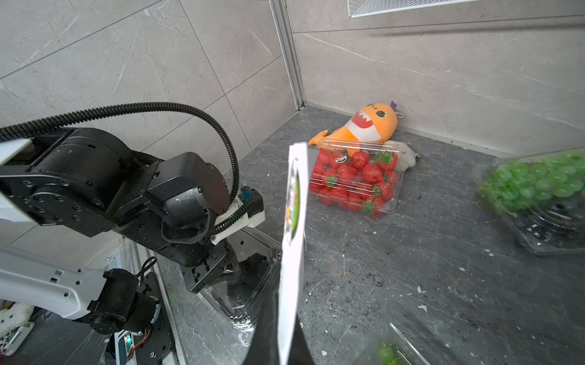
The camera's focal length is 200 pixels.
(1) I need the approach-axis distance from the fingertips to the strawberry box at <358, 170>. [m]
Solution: 0.360
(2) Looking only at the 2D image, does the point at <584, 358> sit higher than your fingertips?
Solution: no
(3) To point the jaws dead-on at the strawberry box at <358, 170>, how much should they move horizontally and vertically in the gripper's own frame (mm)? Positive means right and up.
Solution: (168, -93)
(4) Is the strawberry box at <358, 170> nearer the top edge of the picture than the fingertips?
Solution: yes
